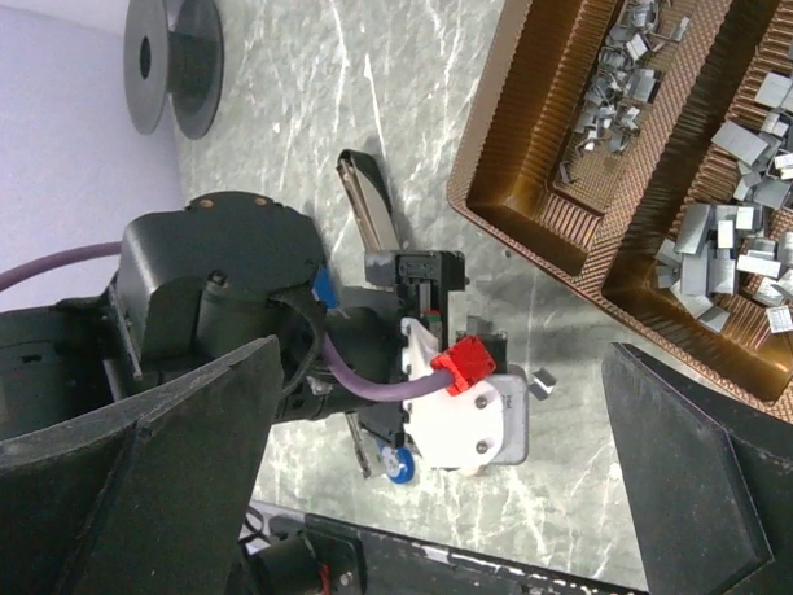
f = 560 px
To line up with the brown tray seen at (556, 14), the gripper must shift right.
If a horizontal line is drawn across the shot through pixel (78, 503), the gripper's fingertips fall above it.
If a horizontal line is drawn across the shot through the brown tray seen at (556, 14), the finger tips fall below it.
